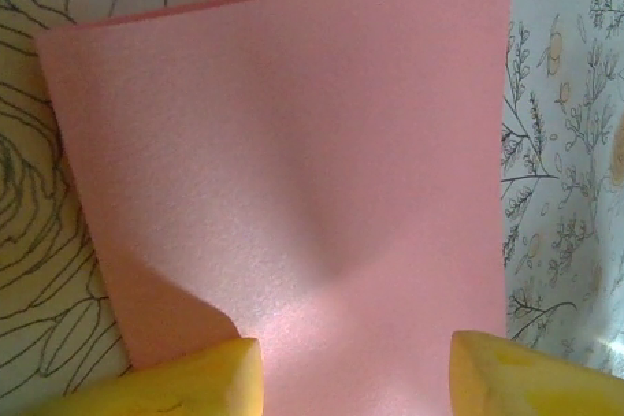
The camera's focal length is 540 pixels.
How far left or right should I steer the arm to line up with the paper at 283,153?
=> Left: 0.012 m
How far does the arm still need to advance before the fingertips are even with the paper at 283,153?
=> About 0.012 m
